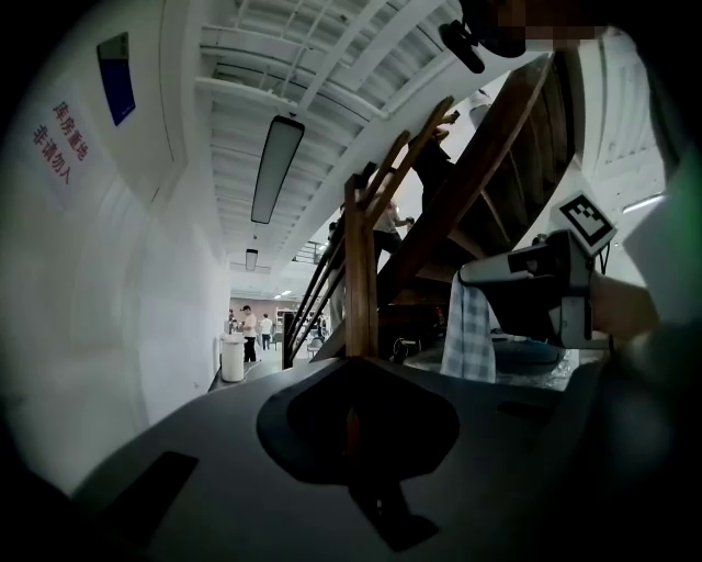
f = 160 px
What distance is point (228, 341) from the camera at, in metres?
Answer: 2.405m
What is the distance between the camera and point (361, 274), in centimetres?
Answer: 102.9cm
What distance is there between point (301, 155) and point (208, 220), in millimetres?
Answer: 1275mm
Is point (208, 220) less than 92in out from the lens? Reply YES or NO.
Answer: YES
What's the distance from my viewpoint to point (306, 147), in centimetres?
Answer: 115.4cm
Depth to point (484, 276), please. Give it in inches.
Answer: 5.7in
